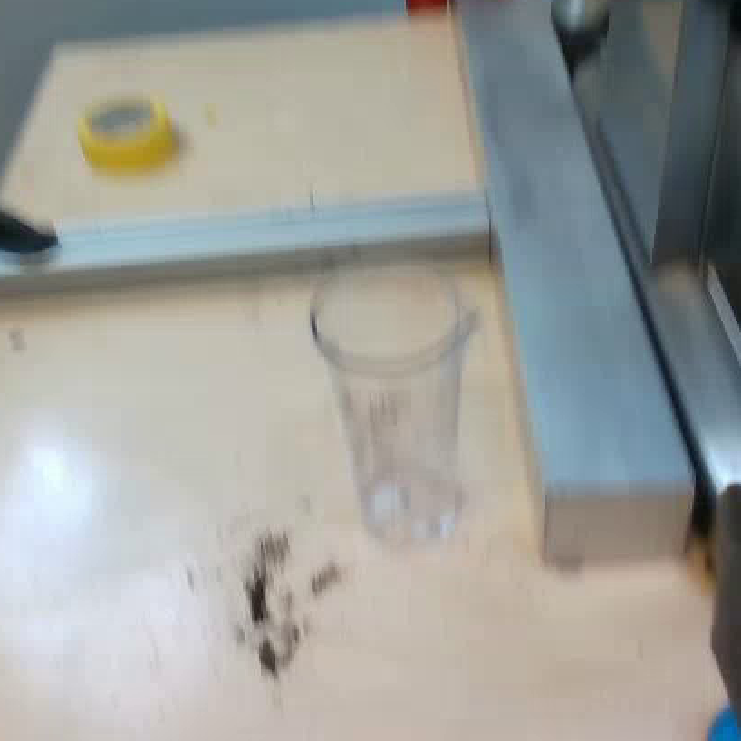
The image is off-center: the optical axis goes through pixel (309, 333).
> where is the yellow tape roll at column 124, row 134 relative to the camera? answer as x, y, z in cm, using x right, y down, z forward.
(-10.7, -11.5, 63.4)
